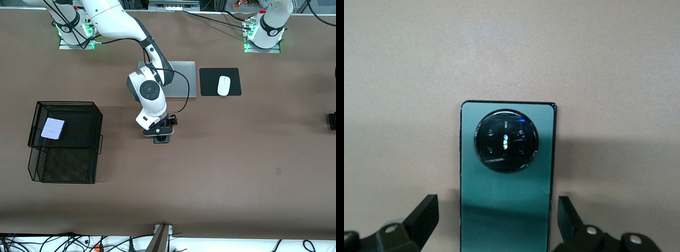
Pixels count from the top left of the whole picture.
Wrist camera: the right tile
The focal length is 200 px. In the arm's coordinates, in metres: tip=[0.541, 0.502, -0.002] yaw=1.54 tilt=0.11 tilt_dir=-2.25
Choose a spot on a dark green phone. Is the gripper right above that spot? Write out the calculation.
Dark green phone: pixel (507, 179)
Spot straight below the gripper: (499, 200)
Gap right in the picture ≈ 0.008 m
Gap up in the picture ≈ 0.020 m
Picture right, in the arm's axes = (cos(yaw), sin(yaw)) = (cos(1.54), sin(1.54)) = (0.031, 1.000)
Picture up, in the arm's axes = (-sin(yaw), cos(yaw)) = (-1.000, 0.031)
Move = gap right × picture right + gap up × picture up = 0.008 × (0.031, 1.000) + 0.020 × (-1.000, 0.031) = (-0.020, 0.009) m
New position = tip + move = (0.541, 0.502) + (-0.020, 0.009) = (0.521, 0.511) m
Length of the move = √((-0.020)² + 0.009²) = 0.022 m
Lined up (within 0.02 m)? 0.022 ≥ 0.02, so no
